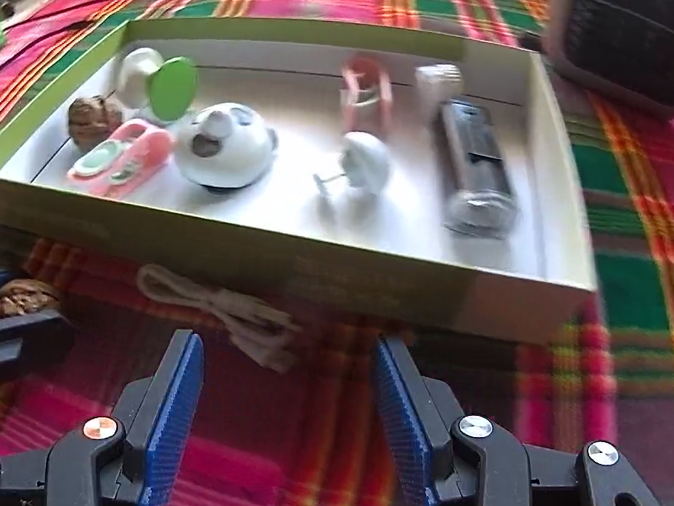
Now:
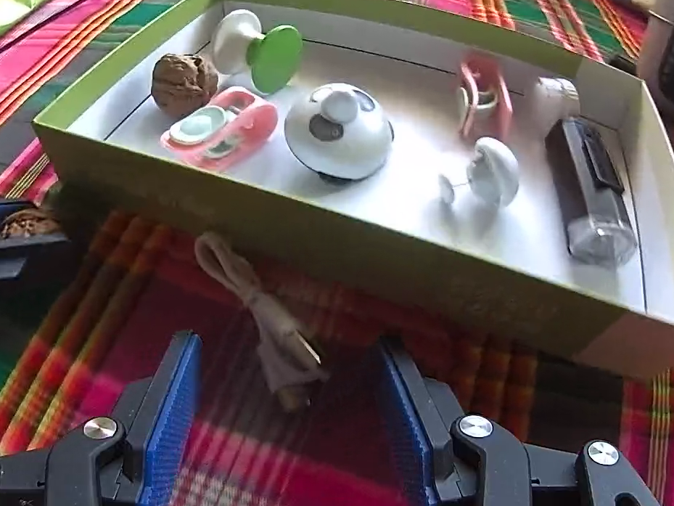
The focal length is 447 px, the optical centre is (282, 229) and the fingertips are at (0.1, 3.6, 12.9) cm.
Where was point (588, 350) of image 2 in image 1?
[463, 318]
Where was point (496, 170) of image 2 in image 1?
[361, 161]
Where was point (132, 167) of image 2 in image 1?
[50, 201]
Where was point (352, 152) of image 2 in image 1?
[233, 163]
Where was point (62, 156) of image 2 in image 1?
out of view
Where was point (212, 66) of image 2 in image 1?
[118, 103]
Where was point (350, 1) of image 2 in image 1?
[243, 25]
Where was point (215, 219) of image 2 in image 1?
[118, 239]
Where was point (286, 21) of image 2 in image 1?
[180, 53]
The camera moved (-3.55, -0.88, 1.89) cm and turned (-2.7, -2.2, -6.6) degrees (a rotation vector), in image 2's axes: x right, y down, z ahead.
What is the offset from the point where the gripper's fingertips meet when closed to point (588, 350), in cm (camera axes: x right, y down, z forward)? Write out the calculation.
Match in image 1: (463, 318)
Lens distortion: too large to triangulate
Estimated depth ≈ 11.0 cm
Right of the camera ≈ 9.4 cm
Down from the camera ≈ 3.7 cm
Offset = (right, down, depth) - fingertips = (9.4, 3.7, 11.0) - (0.1, 3.6, 12.9) = (9.3, 0.1, -1.9) cm
Between the fingers? no
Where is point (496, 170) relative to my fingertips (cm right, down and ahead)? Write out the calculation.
Match in image 1: (361, 161)
Lens distortion: too large to triangulate
Estimated depth ≈ 14.1 cm
Right of the camera ≈ 7.4 cm
Down from the camera ≈ -2.0 cm
Offset = (right, down, depth) - fingertips = (7.4, -2.0, 14.1) - (0.1, 3.6, 12.9) = (7.3, -5.6, 1.2) cm
Between the fingers? no
